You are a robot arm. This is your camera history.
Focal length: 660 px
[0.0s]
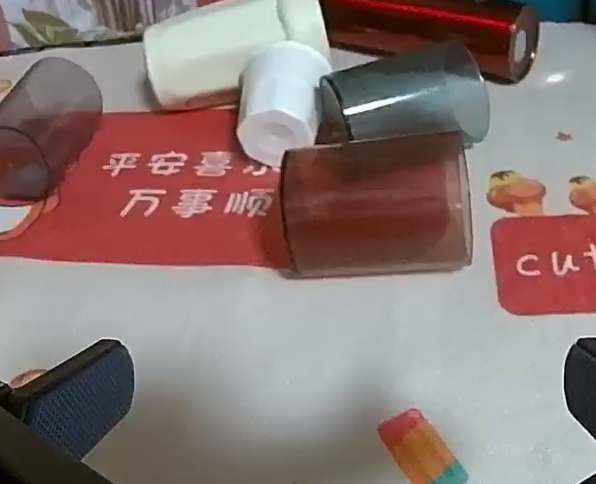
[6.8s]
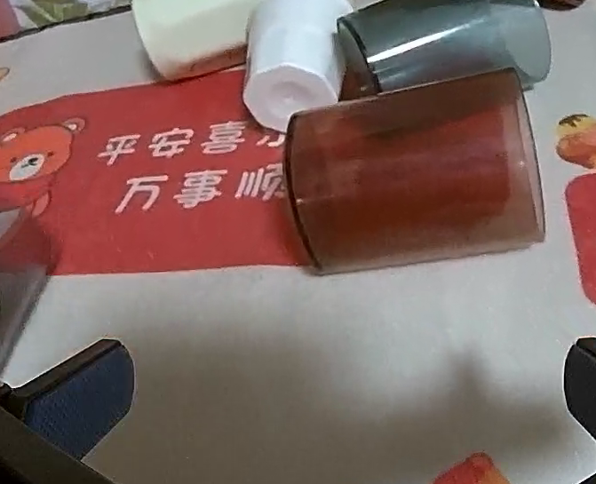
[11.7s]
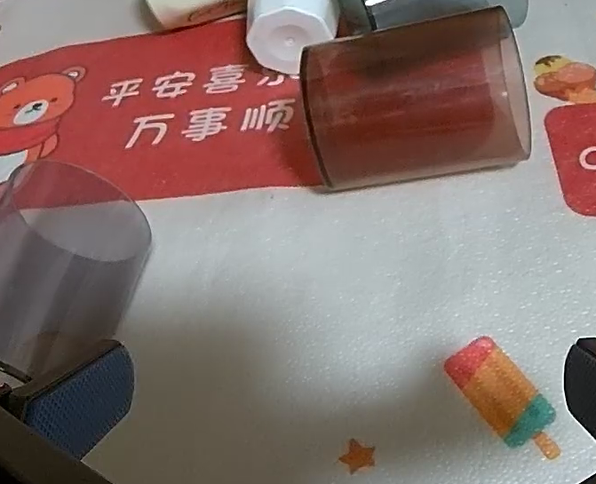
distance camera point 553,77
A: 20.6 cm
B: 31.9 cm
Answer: B
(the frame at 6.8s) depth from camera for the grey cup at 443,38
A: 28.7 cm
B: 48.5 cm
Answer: A
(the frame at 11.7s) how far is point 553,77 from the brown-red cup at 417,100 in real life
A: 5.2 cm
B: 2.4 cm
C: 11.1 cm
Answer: C
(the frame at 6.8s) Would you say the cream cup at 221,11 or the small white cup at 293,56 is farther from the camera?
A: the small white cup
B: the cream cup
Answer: B
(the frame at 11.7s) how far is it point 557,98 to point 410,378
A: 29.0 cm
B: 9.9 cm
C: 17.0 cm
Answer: C
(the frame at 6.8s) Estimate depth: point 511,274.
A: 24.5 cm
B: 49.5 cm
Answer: A
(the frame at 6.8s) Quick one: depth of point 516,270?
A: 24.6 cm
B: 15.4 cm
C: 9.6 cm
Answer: A
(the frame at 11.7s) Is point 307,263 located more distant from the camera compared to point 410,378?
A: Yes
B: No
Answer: A
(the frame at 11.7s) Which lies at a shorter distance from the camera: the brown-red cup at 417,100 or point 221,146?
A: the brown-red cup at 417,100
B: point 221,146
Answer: A
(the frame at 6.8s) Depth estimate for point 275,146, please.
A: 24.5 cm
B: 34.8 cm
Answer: B
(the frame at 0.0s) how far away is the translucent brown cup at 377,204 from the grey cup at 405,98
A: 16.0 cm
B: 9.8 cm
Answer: B
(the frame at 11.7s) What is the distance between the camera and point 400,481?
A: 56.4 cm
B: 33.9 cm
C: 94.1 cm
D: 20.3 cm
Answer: D
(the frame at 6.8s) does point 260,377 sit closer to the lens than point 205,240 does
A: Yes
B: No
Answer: A
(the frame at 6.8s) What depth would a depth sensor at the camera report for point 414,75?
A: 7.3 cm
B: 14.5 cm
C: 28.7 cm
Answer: C
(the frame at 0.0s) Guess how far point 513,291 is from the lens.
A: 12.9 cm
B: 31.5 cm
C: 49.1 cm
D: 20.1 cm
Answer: B
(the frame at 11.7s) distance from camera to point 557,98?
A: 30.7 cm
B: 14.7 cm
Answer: A
